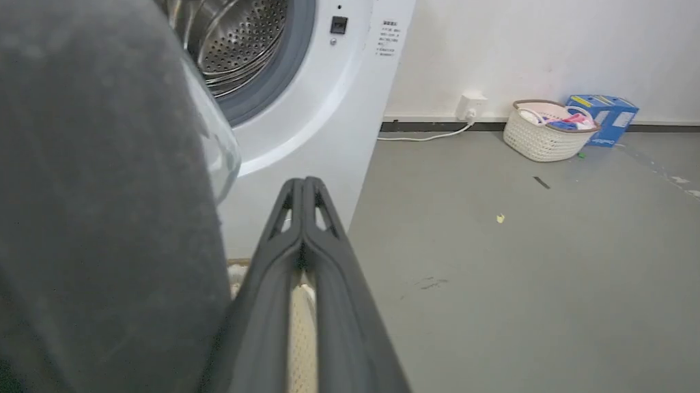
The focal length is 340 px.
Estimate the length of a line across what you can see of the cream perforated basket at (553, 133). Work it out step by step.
Actual size ≈ 31.8 cm
Edges: (507, 123), (587, 141)
Size in pixels = √((587 − 507)² + (141 − 123)²) = 82 px
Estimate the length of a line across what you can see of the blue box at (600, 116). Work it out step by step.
Actual size ≈ 21.4 cm
Edges: (598, 145), (603, 95)
Size in pixels = √((603 − 598)² + (145 − 95)²) = 50 px
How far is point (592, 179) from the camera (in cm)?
117.5
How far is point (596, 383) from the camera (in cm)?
57.9
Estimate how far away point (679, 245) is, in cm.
92.3
